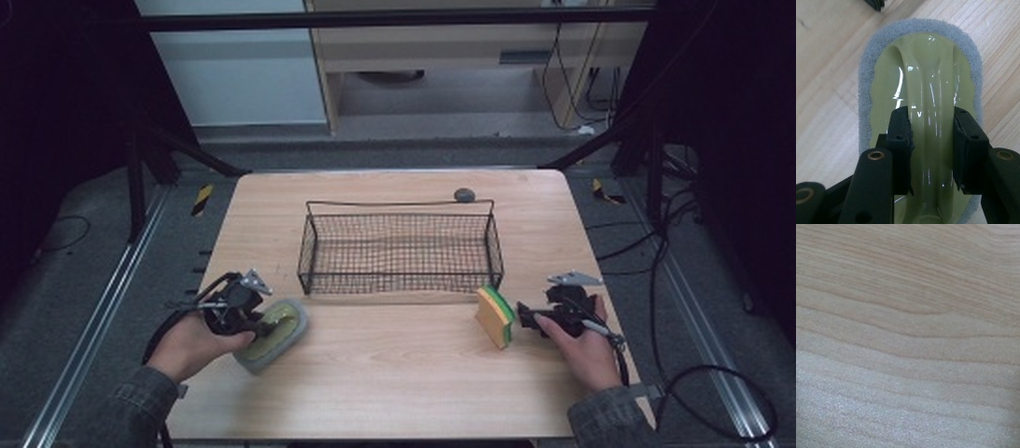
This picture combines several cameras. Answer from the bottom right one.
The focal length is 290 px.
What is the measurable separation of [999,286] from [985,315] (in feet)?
0.053

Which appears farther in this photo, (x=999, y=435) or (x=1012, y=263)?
(x=1012, y=263)

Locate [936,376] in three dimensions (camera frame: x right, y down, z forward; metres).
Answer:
(0.009, 0.014, 0.102)

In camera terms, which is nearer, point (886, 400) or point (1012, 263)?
point (886, 400)

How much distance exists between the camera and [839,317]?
110 millimetres

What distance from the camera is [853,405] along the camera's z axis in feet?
0.312

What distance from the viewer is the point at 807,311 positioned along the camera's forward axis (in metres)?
0.110

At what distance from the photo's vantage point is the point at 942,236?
0.437 feet

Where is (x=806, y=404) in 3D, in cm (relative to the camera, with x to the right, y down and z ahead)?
(-3.4, 2.3, 9.4)

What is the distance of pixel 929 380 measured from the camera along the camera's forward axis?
101 mm

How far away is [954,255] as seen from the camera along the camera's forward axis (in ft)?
0.421

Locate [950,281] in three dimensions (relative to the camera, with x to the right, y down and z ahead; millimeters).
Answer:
(17, -23, 122)

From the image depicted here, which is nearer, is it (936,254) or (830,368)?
(830,368)

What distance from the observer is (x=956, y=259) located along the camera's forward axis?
0.418 feet

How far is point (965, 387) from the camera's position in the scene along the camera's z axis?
0.101 m

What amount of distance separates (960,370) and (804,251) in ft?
0.270

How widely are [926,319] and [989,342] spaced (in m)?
0.024

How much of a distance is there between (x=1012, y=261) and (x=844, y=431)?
0.098 meters

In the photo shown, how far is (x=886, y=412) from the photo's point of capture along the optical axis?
0.312ft

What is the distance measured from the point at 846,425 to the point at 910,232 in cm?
8.9
